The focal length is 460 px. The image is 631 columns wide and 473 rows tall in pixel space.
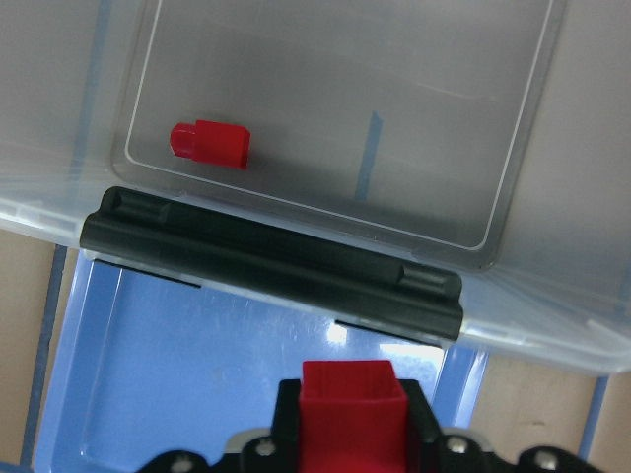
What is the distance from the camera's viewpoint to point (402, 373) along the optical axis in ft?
1.274

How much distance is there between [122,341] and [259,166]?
0.187 m

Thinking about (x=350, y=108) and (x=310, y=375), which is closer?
(x=310, y=375)

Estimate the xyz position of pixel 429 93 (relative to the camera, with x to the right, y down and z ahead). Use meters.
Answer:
(0.090, -0.117, 0.374)

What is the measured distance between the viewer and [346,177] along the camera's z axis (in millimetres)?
378

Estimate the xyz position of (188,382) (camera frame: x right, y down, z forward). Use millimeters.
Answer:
(-111, 125, 387)

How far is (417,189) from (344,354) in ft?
0.498

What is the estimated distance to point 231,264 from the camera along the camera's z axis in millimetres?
209

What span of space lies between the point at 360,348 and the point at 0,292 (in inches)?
12.12

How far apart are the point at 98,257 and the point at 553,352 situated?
0.222 meters

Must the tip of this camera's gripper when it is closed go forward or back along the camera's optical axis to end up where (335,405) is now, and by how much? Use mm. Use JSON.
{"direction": "back", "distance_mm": 28}

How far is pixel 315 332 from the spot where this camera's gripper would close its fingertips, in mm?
226

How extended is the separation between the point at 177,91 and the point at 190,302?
0.571ft

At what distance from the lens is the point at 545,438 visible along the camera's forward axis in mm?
395

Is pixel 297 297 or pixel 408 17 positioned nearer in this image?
pixel 297 297

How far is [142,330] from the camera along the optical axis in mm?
383

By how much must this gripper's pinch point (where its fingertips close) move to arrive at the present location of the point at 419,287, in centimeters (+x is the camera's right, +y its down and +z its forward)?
(3.5, -3.4, 5.4)

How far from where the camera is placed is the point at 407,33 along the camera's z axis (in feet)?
1.217

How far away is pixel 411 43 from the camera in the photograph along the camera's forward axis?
1.219ft

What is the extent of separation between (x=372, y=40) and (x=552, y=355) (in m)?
0.274

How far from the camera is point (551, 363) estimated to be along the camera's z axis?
0.222m

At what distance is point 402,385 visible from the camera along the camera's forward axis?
149mm

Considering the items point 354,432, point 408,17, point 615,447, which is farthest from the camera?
point 615,447

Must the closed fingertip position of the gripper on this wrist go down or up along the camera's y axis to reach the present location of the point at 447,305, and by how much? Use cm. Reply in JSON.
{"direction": "up", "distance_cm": 2.6}

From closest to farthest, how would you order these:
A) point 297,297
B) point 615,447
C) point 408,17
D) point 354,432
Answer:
point 354,432, point 297,297, point 408,17, point 615,447

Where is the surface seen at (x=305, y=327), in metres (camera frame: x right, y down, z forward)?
(-0.012, 0.077, 0.385)
